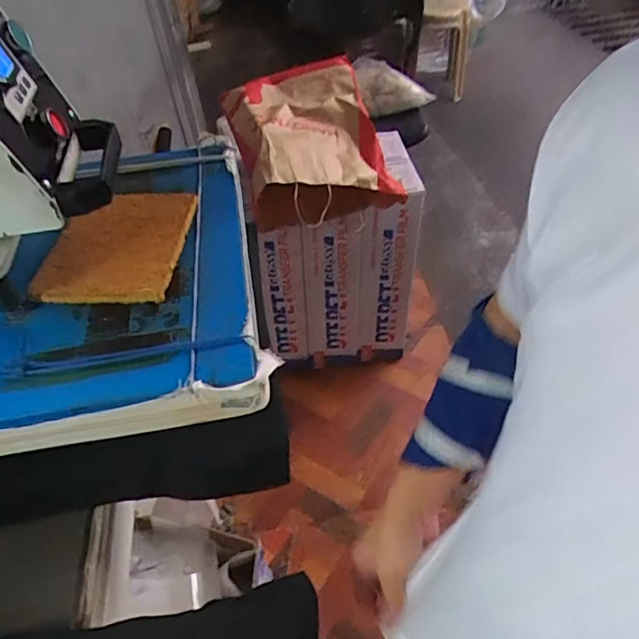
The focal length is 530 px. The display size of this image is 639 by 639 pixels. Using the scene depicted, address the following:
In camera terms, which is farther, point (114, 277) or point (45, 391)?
point (114, 277)

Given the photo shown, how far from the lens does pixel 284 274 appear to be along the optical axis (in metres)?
1.438

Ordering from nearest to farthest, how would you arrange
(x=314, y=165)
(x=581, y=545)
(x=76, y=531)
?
(x=581, y=545) < (x=76, y=531) < (x=314, y=165)

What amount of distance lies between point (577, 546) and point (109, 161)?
551 mm

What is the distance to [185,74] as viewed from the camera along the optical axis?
6.389 ft

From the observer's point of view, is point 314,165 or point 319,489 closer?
point 314,165

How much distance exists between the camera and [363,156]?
1200 millimetres

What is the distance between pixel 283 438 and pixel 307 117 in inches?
32.75

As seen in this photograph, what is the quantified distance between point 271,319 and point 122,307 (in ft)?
3.436

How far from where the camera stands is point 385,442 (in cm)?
152.9

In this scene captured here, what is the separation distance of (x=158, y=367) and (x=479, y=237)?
6.869ft

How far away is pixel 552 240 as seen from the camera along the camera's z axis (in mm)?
279

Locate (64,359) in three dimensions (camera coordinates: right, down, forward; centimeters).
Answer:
(-23.0, 3.6, 47.8)

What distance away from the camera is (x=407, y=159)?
139.1cm

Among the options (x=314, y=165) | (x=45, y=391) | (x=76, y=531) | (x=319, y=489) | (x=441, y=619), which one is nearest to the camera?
(x=441, y=619)

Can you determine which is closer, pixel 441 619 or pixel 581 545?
pixel 581 545

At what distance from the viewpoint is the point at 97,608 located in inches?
21.79

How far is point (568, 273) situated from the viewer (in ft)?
0.872

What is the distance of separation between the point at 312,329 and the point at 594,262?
4.533 feet

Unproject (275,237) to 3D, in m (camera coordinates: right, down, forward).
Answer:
(-0.109, -0.204, 1.318)

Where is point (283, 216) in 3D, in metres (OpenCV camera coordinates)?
(-0.077, -0.218, 1.132)

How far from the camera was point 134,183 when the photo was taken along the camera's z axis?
685mm

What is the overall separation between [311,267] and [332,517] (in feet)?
2.189
